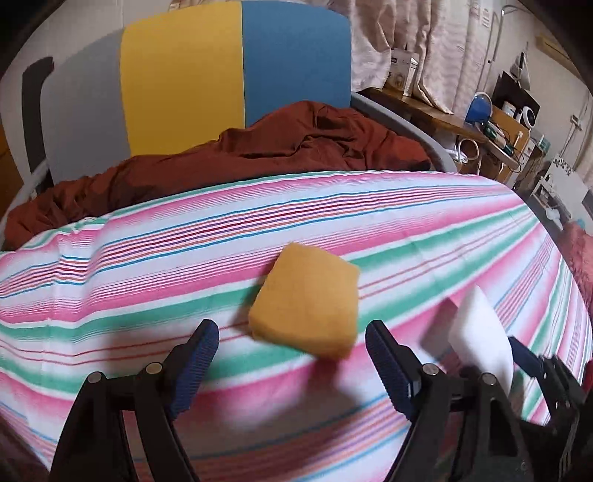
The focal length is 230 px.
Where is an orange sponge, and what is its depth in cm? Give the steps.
Position in the image: (305, 301)
Edge pixels: (261, 286), (358, 313)
Span in pixels = sqrt((358 - 261)^2 + (313 - 286)^2) = 101 px
Physical span ≈ 5.5 cm
Depth = focal length * physical span / span in pixels = 230 * 5.5 / 101 = 12.5 cm
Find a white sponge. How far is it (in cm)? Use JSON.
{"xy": [478, 333], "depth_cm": 11.3}
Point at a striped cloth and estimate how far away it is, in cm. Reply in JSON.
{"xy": [148, 260], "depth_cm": 16.3}
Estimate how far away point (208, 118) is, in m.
0.555
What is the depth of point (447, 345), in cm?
13.9
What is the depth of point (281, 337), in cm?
11.8
